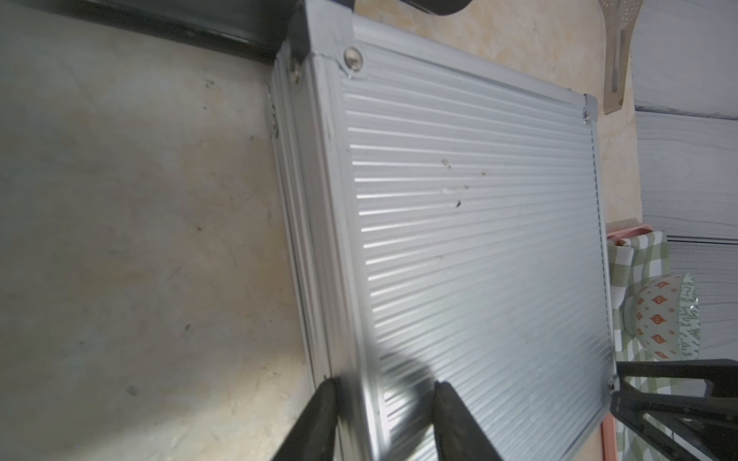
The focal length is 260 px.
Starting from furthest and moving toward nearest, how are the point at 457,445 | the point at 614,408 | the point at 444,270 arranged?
the point at 614,408, the point at 444,270, the point at 457,445

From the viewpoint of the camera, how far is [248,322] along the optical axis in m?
0.116

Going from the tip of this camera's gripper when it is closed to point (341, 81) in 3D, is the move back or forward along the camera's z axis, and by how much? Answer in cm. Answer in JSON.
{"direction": "back", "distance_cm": 1.9}

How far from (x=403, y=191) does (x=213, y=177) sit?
83 mm

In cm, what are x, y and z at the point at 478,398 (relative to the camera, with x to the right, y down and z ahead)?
(4.0, 5.8, 10.2)

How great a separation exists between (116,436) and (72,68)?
122 mm

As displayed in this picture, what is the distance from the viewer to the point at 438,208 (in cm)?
9.5

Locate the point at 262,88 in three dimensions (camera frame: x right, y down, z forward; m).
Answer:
(-0.053, -0.067, 0.122)

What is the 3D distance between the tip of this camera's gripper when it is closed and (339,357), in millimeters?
26

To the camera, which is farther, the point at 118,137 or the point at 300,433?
the point at 118,137

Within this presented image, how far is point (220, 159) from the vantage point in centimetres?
11.2

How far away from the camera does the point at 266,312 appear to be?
0.120 metres

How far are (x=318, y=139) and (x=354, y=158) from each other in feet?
0.037

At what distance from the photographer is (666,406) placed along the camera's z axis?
14.2 cm

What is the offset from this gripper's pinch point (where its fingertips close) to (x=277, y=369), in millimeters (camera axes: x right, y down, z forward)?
(-46, 6, 26)

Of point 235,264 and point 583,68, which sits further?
point 583,68

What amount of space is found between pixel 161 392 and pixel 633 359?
0.530 metres

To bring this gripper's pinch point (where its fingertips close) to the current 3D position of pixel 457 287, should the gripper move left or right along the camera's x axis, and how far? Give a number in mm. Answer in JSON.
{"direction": "right", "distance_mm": 31}

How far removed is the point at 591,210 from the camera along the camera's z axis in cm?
17.0

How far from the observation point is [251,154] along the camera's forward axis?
11.8 centimetres

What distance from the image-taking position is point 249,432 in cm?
11.5

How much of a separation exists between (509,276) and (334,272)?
8.4 cm

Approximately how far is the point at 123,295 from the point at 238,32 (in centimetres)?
10.7

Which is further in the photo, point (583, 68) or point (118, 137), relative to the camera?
point (583, 68)

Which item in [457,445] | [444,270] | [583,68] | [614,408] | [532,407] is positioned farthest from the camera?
[583,68]

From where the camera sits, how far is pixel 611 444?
0.304m

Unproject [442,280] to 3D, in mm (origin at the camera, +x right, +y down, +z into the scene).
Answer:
(25, 14, 95)
